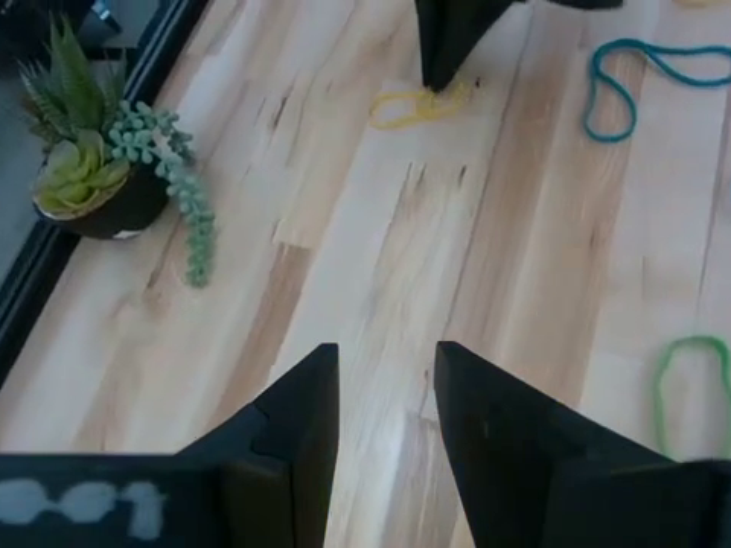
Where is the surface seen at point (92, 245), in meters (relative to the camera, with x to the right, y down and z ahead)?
(-0.231, -0.024, 0.406)

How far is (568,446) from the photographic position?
6.3 cm

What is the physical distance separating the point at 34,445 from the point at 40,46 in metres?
2.086

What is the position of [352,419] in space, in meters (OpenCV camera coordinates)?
(-0.008, 0.084, 0.283)

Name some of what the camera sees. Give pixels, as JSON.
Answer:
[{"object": "yellow band", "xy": [418, 104]}]

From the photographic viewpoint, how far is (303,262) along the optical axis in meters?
0.336

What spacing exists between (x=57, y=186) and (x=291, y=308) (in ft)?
0.595

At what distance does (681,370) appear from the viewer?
24.4cm

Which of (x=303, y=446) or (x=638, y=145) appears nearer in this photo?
(x=303, y=446)

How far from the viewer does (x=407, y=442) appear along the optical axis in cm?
26.9

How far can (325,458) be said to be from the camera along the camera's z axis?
0.268ft

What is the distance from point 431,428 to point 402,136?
0.659 feet

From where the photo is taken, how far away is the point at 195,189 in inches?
14.53

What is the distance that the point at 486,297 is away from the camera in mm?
288

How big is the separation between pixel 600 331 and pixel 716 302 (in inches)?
2.19

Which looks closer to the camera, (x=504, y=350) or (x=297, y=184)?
(x=504, y=350)

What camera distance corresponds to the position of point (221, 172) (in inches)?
15.53

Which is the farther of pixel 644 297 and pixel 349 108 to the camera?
pixel 349 108
